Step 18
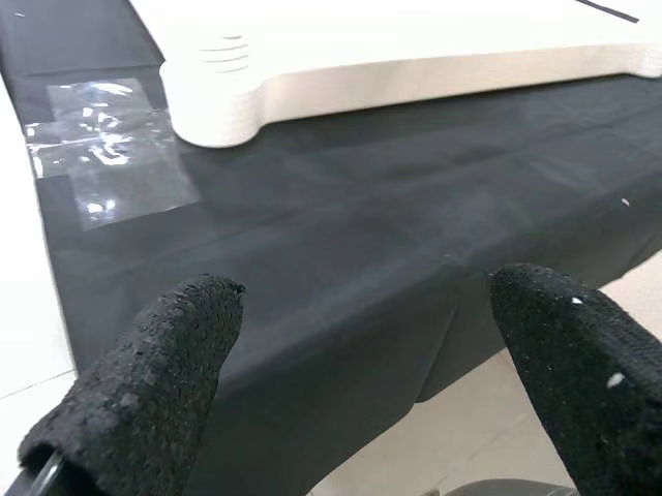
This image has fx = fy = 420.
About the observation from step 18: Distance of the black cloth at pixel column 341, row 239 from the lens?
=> 20 centimeters
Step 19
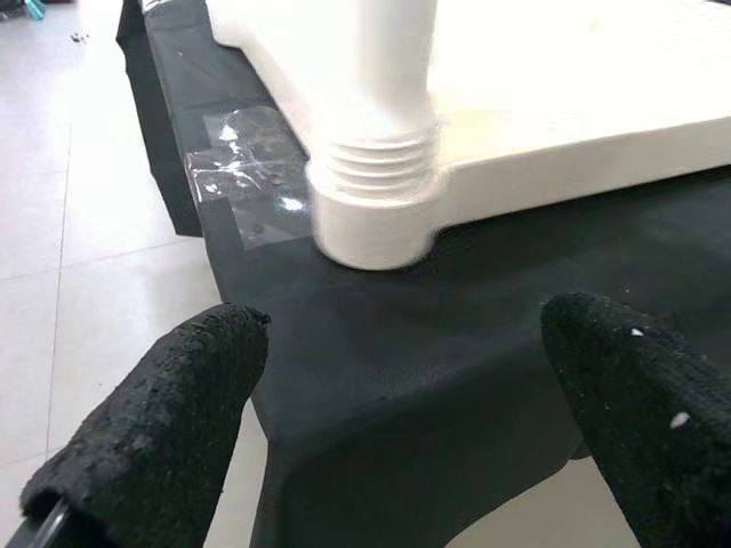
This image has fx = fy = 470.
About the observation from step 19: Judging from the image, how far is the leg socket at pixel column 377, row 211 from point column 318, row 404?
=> 7 centimeters
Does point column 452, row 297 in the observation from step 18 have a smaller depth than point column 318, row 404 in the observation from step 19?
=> no
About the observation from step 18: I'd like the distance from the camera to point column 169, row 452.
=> 6 centimeters
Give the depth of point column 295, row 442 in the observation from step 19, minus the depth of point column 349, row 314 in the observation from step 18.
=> -3 centimeters
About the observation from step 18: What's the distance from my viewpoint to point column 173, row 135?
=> 24 centimeters
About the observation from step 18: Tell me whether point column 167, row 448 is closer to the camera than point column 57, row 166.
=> yes
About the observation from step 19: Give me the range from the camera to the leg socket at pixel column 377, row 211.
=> 17 centimeters
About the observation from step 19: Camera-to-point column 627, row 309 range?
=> 8 centimeters
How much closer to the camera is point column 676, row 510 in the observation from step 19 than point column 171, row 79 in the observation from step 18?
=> 15 centimeters
